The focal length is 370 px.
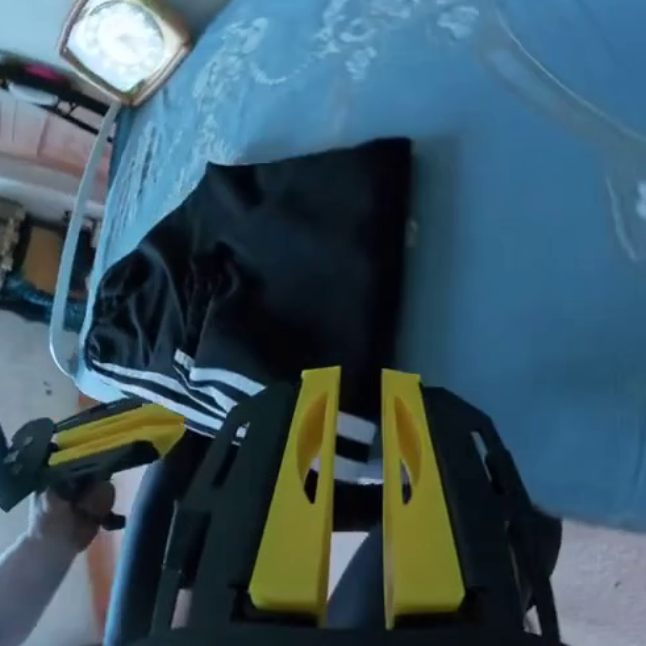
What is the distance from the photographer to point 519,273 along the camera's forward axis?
8.06 inches

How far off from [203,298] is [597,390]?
0.412m

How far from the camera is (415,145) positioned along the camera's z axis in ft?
0.934

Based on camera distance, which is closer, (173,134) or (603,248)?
(603,248)

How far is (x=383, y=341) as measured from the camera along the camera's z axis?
9.90 inches

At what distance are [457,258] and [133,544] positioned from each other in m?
0.508

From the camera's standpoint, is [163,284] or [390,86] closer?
[390,86]

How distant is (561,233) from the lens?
19.1 centimetres

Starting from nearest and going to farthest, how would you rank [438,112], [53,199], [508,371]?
[508,371]
[438,112]
[53,199]

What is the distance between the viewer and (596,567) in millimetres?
538

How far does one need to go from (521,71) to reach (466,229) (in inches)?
5.99

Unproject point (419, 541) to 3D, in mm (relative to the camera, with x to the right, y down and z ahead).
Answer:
(18, 42, 62)

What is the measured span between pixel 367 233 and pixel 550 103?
0.558ft

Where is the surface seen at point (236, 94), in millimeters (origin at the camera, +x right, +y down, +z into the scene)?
(-152, -391, 566)

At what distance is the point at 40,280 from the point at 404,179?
267.5 centimetres

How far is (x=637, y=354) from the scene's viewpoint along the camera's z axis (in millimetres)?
148

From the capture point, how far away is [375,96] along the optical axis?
0.334 m

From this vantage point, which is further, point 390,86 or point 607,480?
point 390,86

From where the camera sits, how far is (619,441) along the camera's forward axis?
14.4cm

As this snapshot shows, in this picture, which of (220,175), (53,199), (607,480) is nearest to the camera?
(607,480)

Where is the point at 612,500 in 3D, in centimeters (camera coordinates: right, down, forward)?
(15.1, 8.7, 13.8)

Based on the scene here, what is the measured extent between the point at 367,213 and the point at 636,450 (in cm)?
23.6

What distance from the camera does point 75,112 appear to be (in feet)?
3.827
